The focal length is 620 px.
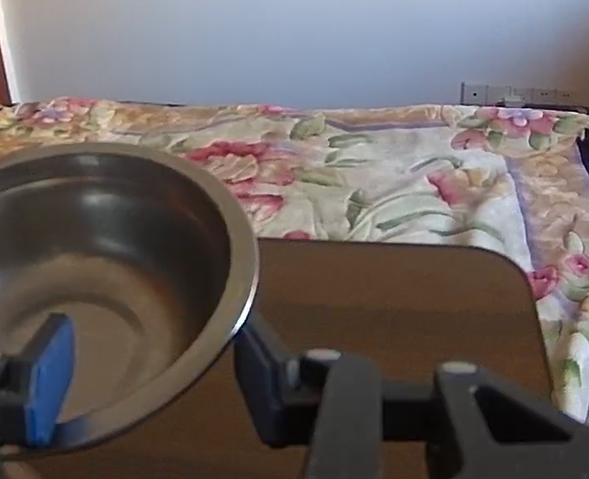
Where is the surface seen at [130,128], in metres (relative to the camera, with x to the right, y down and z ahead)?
(-0.384, -0.263, 1.420)

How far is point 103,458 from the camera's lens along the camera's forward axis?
0.287 meters

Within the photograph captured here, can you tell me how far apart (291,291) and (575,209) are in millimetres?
799

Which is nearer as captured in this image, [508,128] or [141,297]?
[141,297]

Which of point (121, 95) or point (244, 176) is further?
point (121, 95)

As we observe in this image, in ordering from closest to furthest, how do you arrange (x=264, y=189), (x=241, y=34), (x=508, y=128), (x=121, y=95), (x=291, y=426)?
(x=291, y=426)
(x=264, y=189)
(x=508, y=128)
(x=241, y=34)
(x=121, y=95)

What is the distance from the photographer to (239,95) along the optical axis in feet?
7.313

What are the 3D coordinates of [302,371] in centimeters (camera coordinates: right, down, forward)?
(0.2, 2.3, 10.5)

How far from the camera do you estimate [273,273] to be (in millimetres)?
424

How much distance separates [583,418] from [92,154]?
63.9 cm

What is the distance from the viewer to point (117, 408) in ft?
0.403

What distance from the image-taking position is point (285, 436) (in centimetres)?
10.4

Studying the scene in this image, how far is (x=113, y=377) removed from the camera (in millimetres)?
167

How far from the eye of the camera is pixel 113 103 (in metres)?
1.556

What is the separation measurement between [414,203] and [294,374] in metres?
0.995

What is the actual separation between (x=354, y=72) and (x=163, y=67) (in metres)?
0.711

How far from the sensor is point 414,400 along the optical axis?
0.315 feet

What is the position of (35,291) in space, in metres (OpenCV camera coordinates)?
(-0.083, 0.018, 0.189)

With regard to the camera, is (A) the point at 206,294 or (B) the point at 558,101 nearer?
(A) the point at 206,294

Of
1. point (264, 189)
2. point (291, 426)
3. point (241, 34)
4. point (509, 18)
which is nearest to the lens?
point (291, 426)

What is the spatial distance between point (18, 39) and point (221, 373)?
7.774 ft

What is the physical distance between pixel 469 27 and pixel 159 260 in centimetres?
201.9

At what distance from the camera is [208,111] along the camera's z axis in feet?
4.877
